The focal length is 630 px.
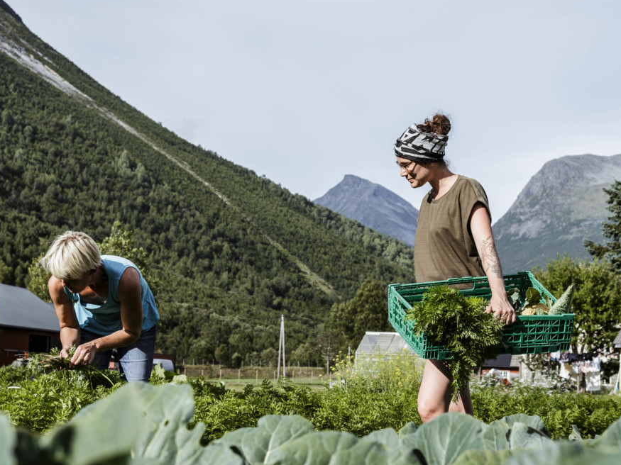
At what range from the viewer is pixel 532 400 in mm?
7707

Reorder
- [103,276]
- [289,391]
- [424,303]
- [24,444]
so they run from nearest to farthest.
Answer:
1. [24,444]
2. [424,303]
3. [103,276]
4. [289,391]

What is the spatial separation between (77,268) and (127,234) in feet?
85.5

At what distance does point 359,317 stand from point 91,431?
59.6m

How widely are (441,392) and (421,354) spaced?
0.86ft

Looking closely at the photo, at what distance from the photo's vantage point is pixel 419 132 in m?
3.37

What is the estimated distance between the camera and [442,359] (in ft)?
10.1

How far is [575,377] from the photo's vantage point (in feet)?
103

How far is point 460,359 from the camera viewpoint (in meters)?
3.01

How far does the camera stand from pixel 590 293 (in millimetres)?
28128

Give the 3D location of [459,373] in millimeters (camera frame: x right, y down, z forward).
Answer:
(707, 669, 3043)

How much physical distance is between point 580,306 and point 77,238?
92.8ft

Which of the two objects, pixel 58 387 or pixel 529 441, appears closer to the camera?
pixel 529 441

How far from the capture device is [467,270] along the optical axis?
137 inches

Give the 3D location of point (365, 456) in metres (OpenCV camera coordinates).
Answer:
(0.07, 0.27, 0.77)

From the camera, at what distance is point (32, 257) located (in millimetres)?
70535

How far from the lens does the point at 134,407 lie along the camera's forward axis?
54cm

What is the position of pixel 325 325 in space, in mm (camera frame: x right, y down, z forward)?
(1597, 10096, 68879)

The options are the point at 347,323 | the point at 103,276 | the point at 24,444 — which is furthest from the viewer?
the point at 347,323

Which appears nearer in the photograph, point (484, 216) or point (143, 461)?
point (143, 461)

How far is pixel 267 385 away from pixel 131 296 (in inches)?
54.8

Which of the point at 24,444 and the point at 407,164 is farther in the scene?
the point at 407,164

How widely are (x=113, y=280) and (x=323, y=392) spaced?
468 cm
